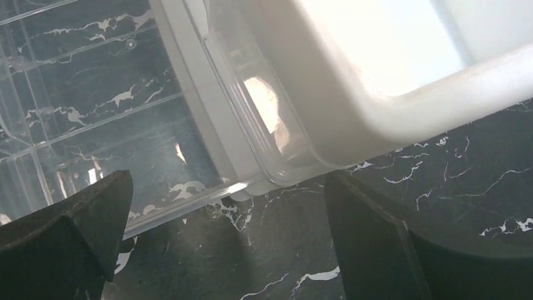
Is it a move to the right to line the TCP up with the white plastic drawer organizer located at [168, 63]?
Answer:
Nope.
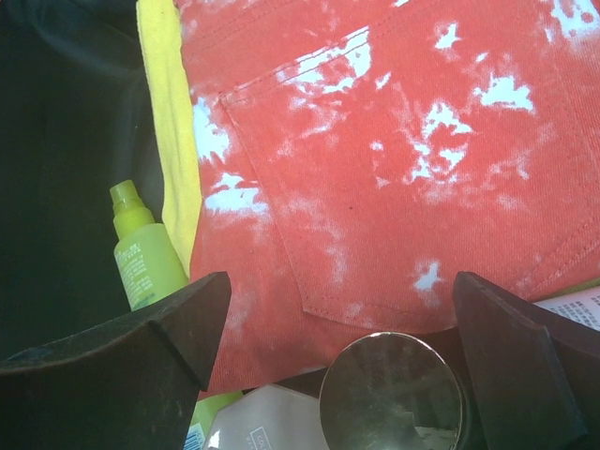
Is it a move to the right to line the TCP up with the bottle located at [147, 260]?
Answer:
Nope.
